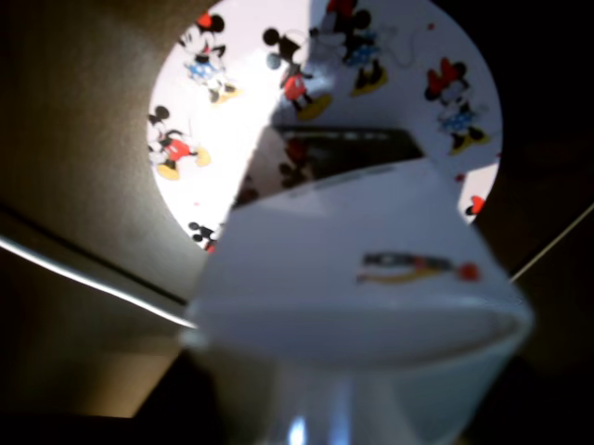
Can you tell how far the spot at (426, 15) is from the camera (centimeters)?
8.4

